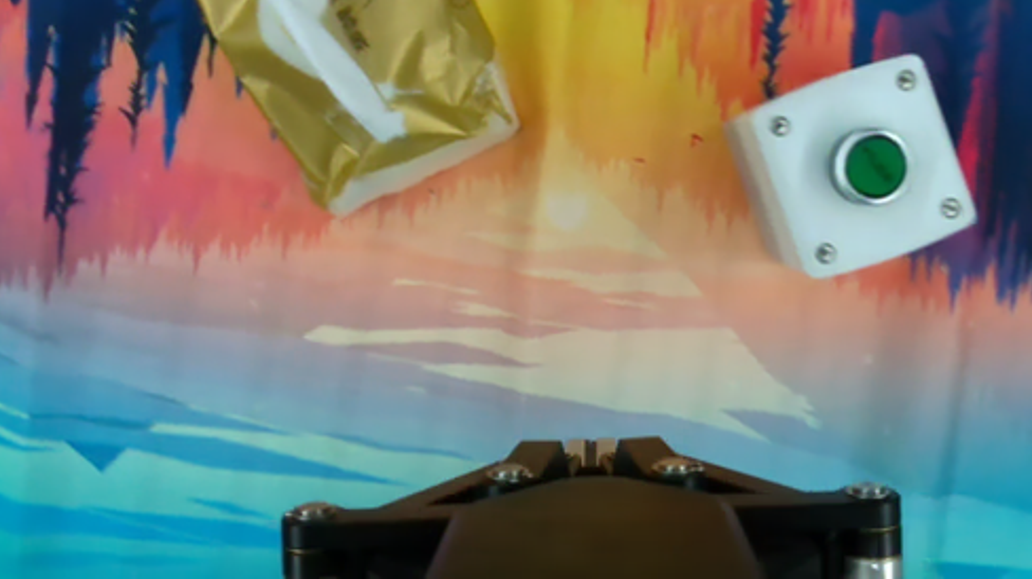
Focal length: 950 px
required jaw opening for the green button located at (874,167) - 2.6 cm.
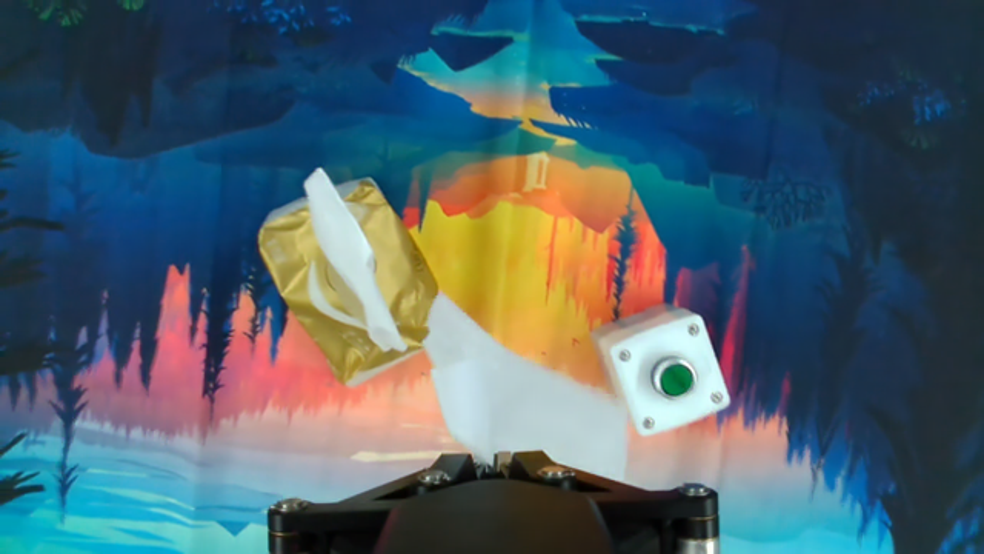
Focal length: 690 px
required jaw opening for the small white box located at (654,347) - 7.6 cm.
